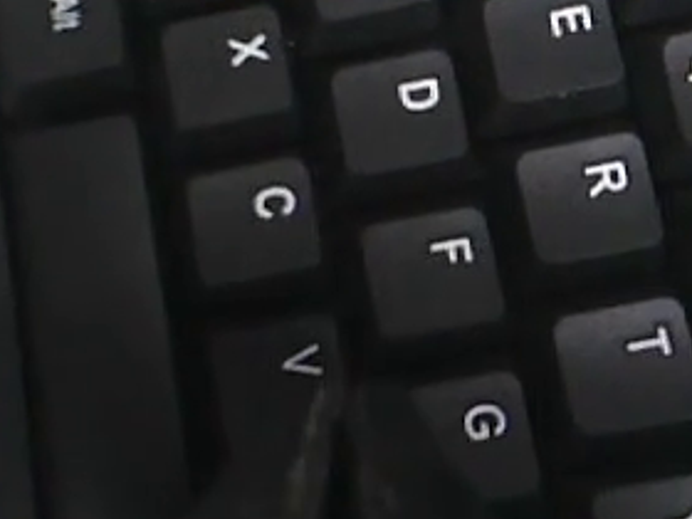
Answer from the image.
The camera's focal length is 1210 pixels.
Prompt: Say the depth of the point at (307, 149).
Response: 14.4 centimeters

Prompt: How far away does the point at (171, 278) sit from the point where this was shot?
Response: 14.2 centimeters

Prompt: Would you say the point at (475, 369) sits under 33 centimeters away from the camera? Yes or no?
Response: Yes

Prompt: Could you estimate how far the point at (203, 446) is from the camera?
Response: 13.9 centimeters

